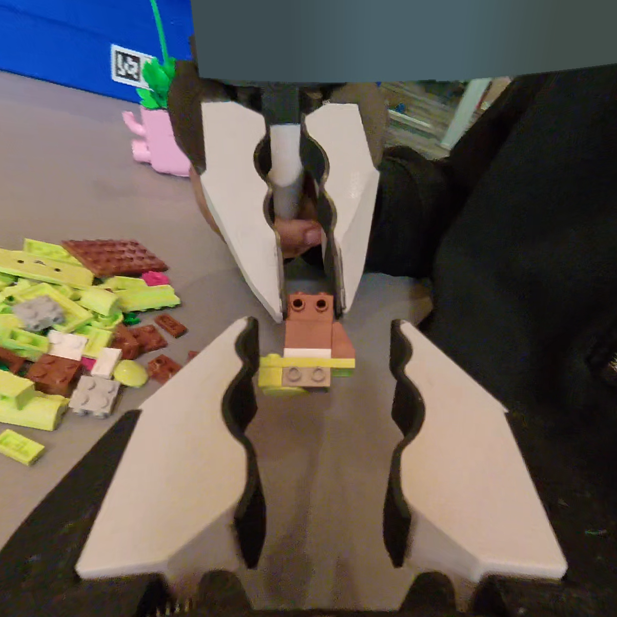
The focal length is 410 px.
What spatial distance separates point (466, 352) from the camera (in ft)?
0.777

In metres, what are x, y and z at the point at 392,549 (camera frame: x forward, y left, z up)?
(0.149, -0.033, -0.095)

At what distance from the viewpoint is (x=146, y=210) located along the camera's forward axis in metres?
0.323

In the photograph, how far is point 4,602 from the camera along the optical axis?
0.055 meters

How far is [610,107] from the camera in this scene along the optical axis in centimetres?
20.4

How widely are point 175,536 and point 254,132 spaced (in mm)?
155

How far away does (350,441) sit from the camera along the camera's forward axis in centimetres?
21.1

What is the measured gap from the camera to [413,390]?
3.82 inches

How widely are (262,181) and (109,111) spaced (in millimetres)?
351

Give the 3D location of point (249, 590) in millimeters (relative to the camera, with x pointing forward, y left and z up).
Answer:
(144, 22, -106)

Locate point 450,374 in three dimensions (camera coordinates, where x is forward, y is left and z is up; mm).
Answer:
(101, -36, -17)

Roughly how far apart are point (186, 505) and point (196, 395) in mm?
31

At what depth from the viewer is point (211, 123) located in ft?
0.587

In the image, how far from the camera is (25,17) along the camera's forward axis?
40.3 centimetres

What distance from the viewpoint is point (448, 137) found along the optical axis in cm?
380.7
